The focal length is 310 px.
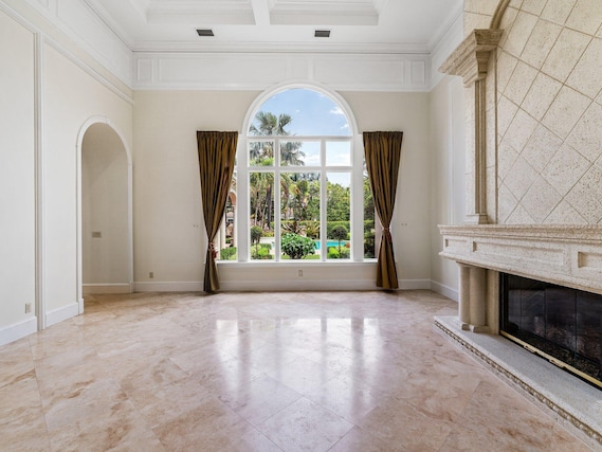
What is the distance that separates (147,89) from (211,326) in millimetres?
4551

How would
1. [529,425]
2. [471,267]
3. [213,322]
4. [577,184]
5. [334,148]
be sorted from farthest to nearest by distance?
[334,148], [213,322], [471,267], [577,184], [529,425]

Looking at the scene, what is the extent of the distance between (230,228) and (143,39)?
12.1 ft

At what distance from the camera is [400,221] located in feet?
18.9

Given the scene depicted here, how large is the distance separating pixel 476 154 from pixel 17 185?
16.6 ft

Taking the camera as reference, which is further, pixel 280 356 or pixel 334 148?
pixel 334 148

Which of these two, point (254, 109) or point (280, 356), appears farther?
point (254, 109)

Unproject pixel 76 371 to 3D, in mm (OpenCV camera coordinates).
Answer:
(-1947, 1260, 2702)

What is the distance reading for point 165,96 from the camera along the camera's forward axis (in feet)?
18.8

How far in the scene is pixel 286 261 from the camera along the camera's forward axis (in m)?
5.83

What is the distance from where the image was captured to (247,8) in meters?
4.99

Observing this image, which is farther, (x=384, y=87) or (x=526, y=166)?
(x=384, y=87)

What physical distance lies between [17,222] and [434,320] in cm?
490

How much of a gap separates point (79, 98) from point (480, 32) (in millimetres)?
5144

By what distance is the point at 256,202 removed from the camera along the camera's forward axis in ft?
19.5

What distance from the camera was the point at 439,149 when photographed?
5.37 metres

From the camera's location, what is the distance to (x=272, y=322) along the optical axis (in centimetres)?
394

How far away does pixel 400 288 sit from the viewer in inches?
227

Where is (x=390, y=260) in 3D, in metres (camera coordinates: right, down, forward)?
(1.64, 0.63, 5.59)

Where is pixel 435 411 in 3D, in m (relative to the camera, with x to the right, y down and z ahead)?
(0.91, 1.25, 2.07)

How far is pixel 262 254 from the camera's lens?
5.94 meters

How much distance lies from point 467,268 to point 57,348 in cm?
440

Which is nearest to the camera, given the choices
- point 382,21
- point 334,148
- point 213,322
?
point 213,322
